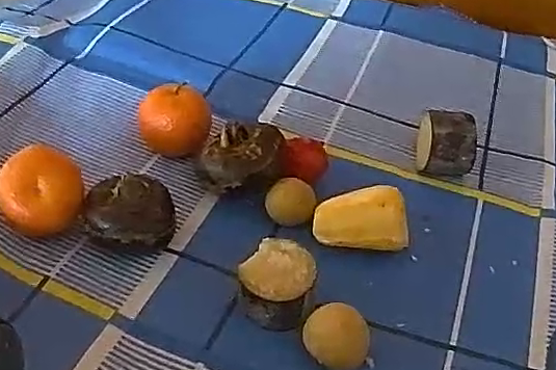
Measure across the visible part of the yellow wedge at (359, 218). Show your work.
Actual size ≈ 4.5 cm
Edge pixels: (312, 218), (407, 218)
Apparent size = 407 - 312 = 95 px
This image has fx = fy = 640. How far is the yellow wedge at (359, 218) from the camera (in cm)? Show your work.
Depth = focal length * actual size / apparent size = 640 * 4.5 / 95 = 30.3 cm
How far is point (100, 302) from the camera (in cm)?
25.9
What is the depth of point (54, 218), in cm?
27.0
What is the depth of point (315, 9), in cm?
50.4
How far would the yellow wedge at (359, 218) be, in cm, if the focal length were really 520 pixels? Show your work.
Depth = focal length * actual size / apparent size = 520 * 4.5 / 95 = 24.6 cm
